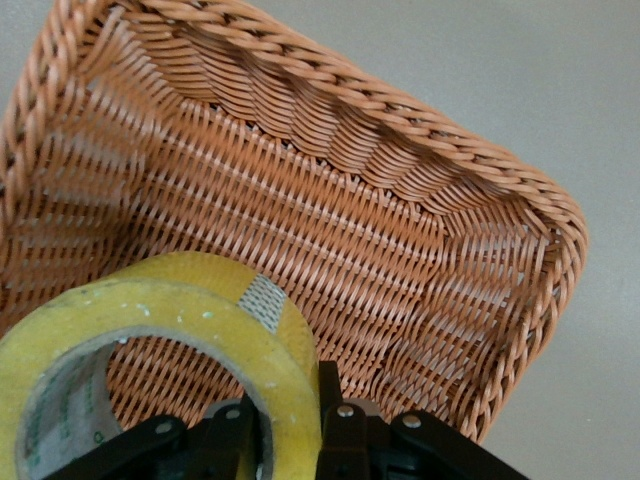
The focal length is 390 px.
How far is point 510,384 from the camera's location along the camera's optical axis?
18.3 cm

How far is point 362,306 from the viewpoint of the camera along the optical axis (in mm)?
229

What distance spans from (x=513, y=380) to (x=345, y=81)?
156mm

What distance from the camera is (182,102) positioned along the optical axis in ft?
0.647

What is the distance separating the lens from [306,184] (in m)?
0.215

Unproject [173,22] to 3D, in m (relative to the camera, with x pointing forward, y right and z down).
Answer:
(0.152, -0.059, -0.087)

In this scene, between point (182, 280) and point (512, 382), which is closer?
point (182, 280)

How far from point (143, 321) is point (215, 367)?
12.9 cm

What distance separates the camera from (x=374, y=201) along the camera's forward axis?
0.219m

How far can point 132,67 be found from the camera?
0.168 m

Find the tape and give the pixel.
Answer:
(179, 300)

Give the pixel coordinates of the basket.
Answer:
(331, 220)

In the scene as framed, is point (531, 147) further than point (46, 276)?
Yes

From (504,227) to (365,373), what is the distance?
0.385ft

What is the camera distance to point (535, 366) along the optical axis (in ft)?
0.833

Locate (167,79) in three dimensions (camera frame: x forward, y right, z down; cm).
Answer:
(18.2, -7.3, -7.7)

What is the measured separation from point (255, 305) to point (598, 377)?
262 millimetres

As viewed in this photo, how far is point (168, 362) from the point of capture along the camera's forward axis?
0.730ft
